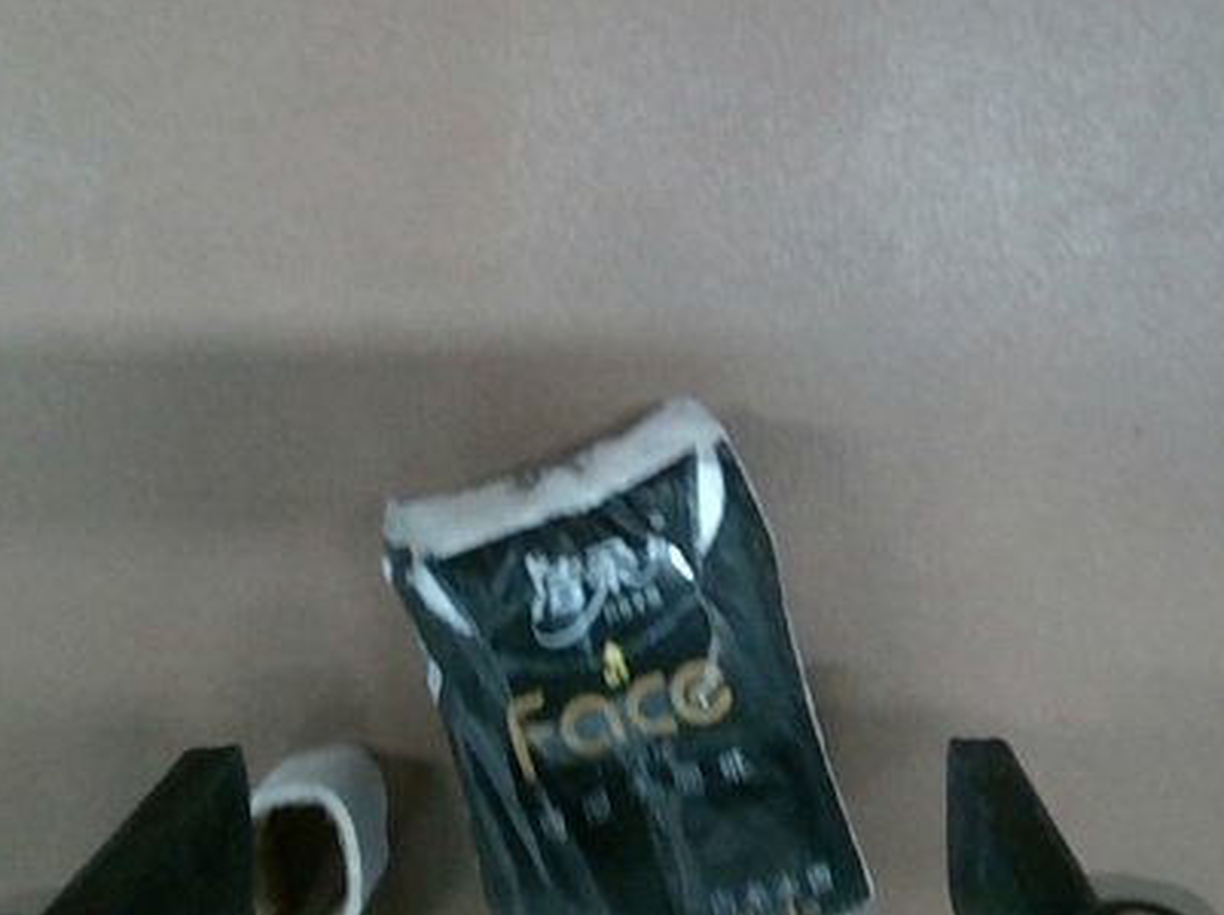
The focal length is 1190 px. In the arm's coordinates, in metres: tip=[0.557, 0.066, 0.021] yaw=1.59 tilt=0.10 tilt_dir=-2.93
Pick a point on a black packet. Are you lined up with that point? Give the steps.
Black packet: at (593, 593)
Spot straight below the gripper: (601, 766)
Error right in the picture ≈ 0.001 m
Error up in the picture ≈ 0.028 m
Picture right, in the arm's axes = (cos(yaw), sin(yaw)) = (cos(1.59), sin(1.59)) = (-0.019, 1.000)
Picture up, in the arm's axes = (-sin(yaw), cos(yaw)) = (-1.000, -0.019)
Move = error right × picture right + error up × picture up = 0.001 × (-0.019, 1.000) + 0.028 × (-1.000, -0.019) = (-0.028, 0.000) m
New position = tip + move = (0.557, 0.066) + (-0.028, 0.000) = (0.529, 0.066) m
Length of the move = √((-0.028)² + 0.000²) = 0.028 m
Lined up (within 0.02 m)? 0.028 ≥ 0.02, so no
